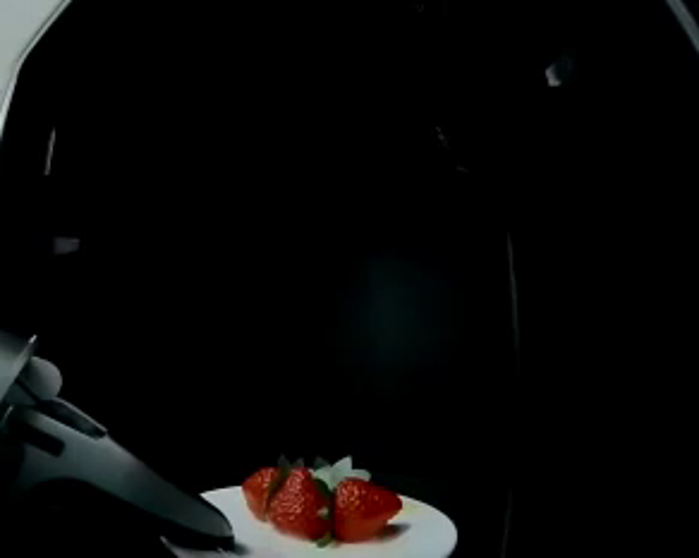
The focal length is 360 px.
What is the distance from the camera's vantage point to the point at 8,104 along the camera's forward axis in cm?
18.1

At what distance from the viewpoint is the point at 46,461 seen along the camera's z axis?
7.4cm

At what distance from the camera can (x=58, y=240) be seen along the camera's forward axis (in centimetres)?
19.8

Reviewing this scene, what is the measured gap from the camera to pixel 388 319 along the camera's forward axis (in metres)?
0.346

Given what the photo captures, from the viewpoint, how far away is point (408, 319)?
13.56 inches
